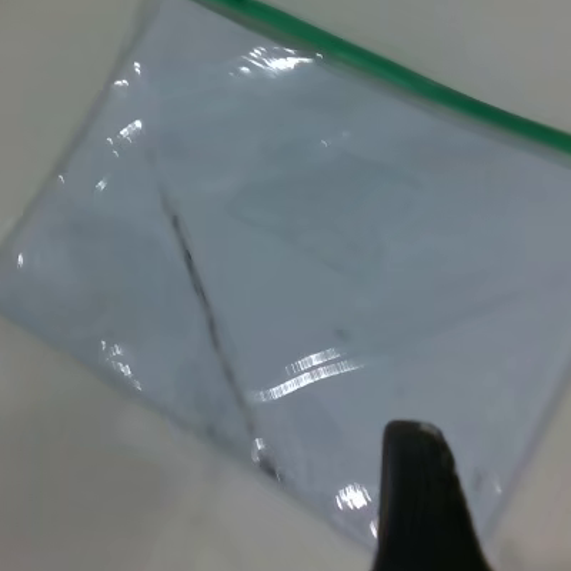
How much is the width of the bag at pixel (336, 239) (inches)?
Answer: I'd estimate 11.6 inches.
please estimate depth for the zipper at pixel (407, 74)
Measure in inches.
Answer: Somewhere near 18.3 inches.
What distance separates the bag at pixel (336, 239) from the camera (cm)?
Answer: 44.9 centimetres from the camera.
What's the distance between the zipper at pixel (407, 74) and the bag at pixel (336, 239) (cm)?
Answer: The distance is about 9.8 centimetres.
